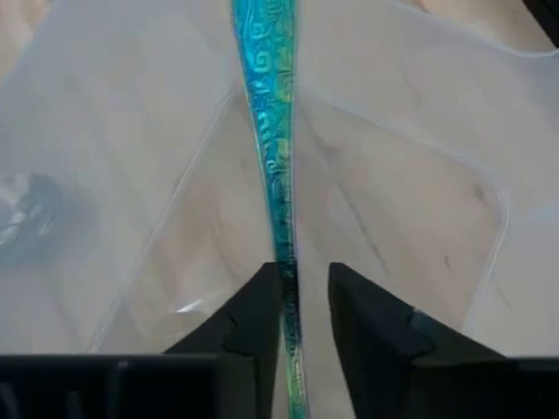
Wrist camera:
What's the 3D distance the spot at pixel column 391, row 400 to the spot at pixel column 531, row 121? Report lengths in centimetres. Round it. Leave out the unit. 14
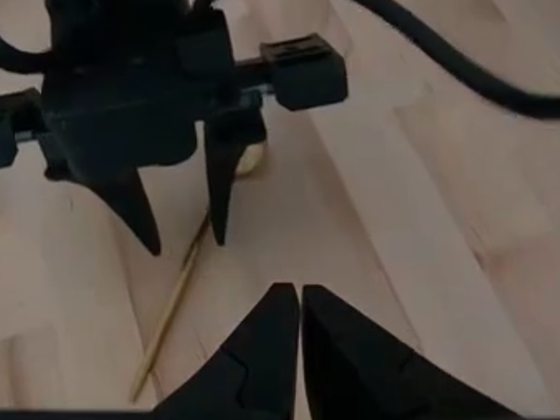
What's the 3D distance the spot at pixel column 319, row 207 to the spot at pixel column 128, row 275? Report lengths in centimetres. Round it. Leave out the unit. 12
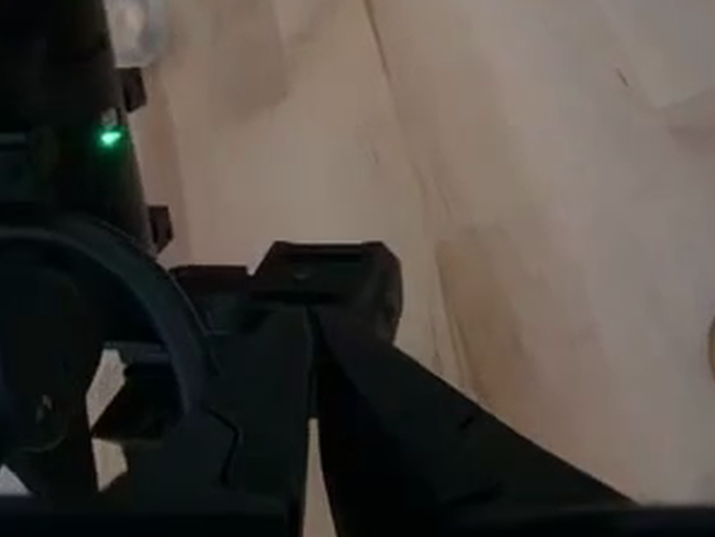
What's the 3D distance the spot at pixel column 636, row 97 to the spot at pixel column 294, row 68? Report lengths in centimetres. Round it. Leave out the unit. 16
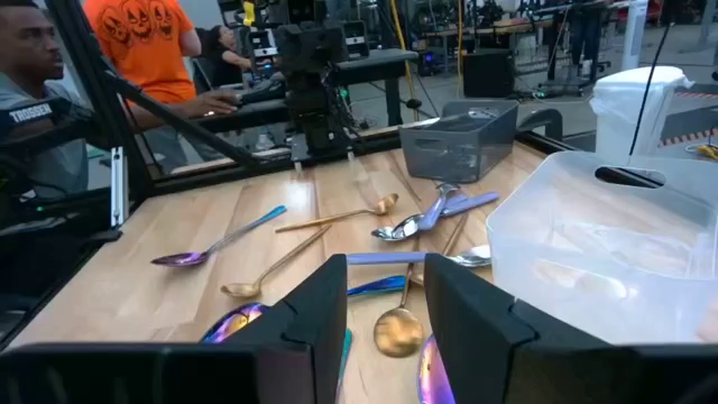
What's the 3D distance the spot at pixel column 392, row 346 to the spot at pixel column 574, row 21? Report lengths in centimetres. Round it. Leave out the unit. 504
